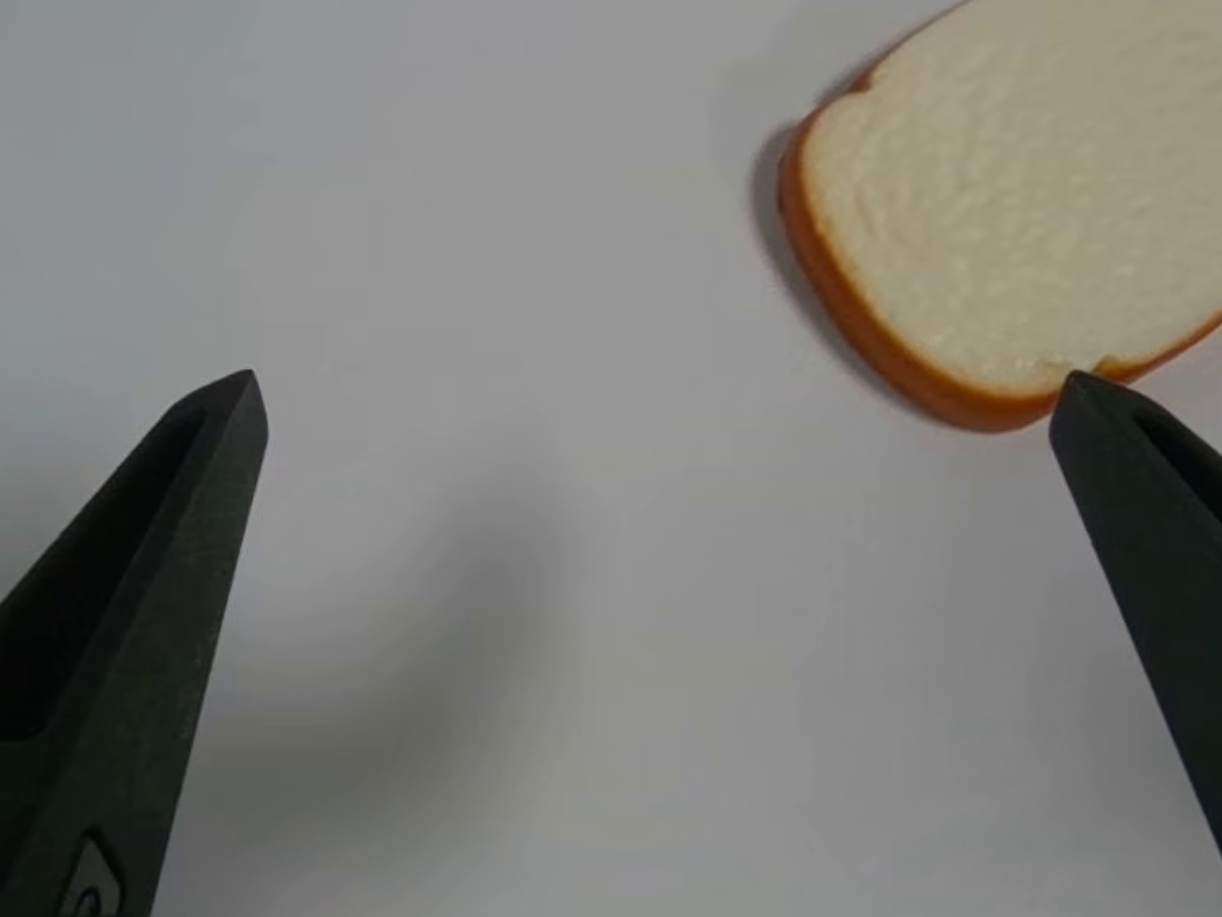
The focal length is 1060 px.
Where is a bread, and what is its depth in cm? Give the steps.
Position in the image: (1085, 161)
Edges: (965, 0), (1189, 345)
Size in the image = √((1189 - 965)² + (345 - 0)²) = 411 px
Actual size ≈ 10.5 cm
Distance = focal length · actual size / size in the image = 1060 · 10.5 / 411 = 27.1 cm
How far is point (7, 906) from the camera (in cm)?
6.4
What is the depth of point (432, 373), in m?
0.282
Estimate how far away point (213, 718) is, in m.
0.265
